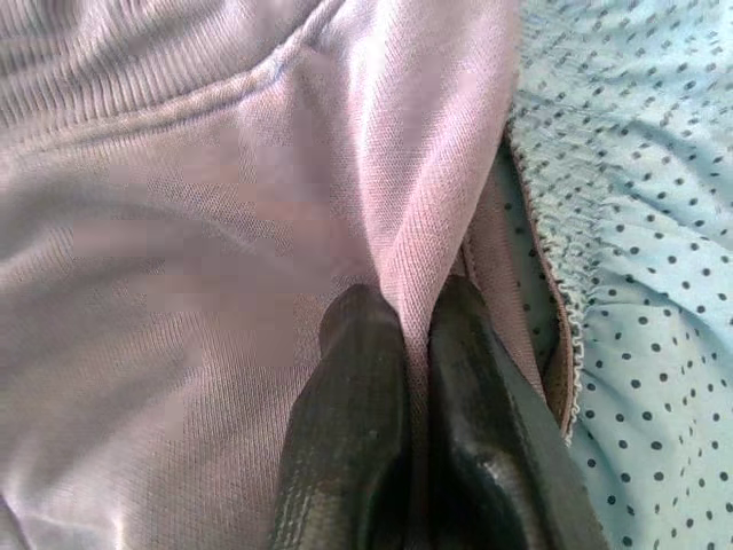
What depth would a depth sensor at the camera report for point column 420, row 534? Answer in mm. Number only.
70
What's the distance from my viewpoint to point column 442, row 391? Answer in mm. Number only.
59
i need the depth for point column 471, row 120
Answer in mm. Number only.
77
Find the distance between point column 386, row 142 and the camera. Answer in mm. Number only.
82
